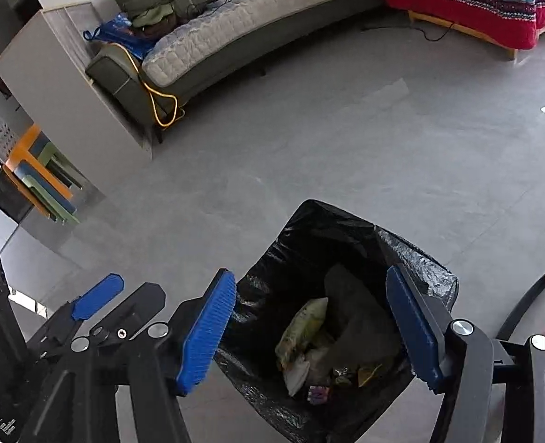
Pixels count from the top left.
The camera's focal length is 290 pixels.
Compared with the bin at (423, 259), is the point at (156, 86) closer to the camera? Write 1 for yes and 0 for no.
0
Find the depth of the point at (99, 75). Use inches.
39.6 in
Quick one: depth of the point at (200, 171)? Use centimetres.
113.6 cm
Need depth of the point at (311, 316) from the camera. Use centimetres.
55.8 cm
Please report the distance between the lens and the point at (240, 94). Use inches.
54.1 in
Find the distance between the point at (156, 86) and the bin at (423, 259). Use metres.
1.267 m
